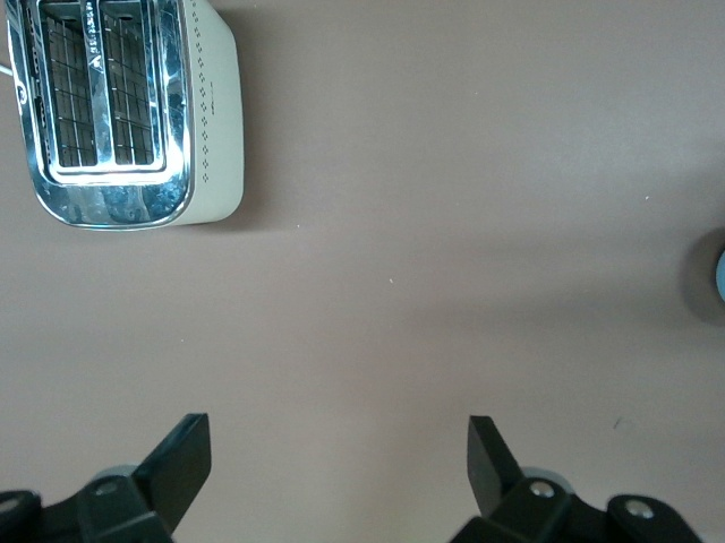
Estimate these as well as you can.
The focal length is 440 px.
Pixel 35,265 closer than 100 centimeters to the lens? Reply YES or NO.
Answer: YES
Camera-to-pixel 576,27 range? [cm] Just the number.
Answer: 52.1
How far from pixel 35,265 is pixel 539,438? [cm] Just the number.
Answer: 73.2
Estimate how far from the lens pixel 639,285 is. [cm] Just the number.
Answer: 57.0
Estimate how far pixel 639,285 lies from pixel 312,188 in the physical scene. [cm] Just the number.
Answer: 44.5
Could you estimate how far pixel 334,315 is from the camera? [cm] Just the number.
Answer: 58.9
